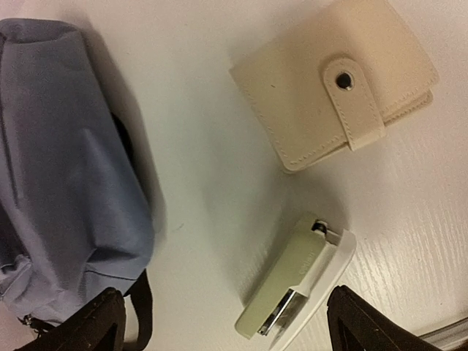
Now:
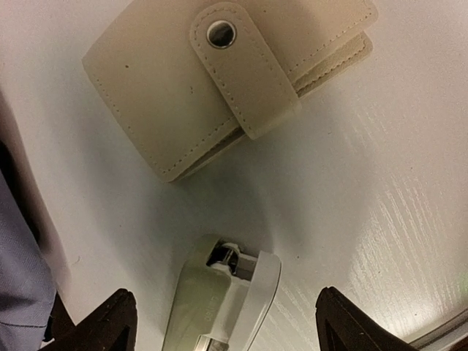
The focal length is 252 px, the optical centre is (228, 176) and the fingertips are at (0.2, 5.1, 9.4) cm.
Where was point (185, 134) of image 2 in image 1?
[311, 140]
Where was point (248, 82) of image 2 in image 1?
[357, 114]
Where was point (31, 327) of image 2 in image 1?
[122, 279]
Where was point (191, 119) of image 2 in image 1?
[316, 131]
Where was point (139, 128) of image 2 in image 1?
[277, 130]
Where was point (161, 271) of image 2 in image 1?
[260, 239]
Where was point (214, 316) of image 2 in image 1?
[307, 270]
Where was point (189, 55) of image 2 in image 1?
[320, 88]
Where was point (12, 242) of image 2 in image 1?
[129, 203]
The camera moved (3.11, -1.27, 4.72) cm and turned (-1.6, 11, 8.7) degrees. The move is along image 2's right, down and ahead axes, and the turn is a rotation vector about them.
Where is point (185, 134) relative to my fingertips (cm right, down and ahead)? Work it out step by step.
Same point in image 1: (311, 140)
Lens distortion: small
Without the rotation = (311, 140) rotated by (1.6, -11, -8.7) degrees = (254, 126)
Shift in x = 254 − 185 = 69 px
Pixels from centre = 254 − 228 = 26 px
Depth = (focal length × move right − pixels from centre × move ahead) / shift = (252 × 3.11 − 26 × 4.72) / 69 = (783.72 − 122.72) / 69 = 661 / 69 = 9.6 cm
Right of the camera = (x − centre x) × depth / focal length = (185 − 228) × 9.6 / 252 = -1.6 cm
Down from the camera = (y − centre y) × depth / focal length = (134 − 176) × 9.6 / 252 = -1.6 cm
From the fingertips = (right, down, depth) − fingertips = (-1.6, -1.6, 9.6) − (0.2, 5.1, 9.4) = (-1.8, -6.7, 0.2) cm
Between the fingers? no
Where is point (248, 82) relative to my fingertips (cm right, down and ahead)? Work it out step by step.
Same point in image 1: (357, 114)
Lens distortion: too large to triangulate
Depth ≈ 7.8 cm
Right of the camera = (x − centre x) × depth / focal length = (248 − 228) × 7.8 / 252 = 0.6 cm
Down from the camera = (y − centre y) × depth / focal length = (82 − 176) × 7.8 / 252 = -2.9 cm
From the fingertips = (right, down, depth) − fingertips = (0.6, -2.9, 7.8) − (0.2, 5.1, 9.4) = (0.4, -8.0, -1.6) cm
Between the fingers? no
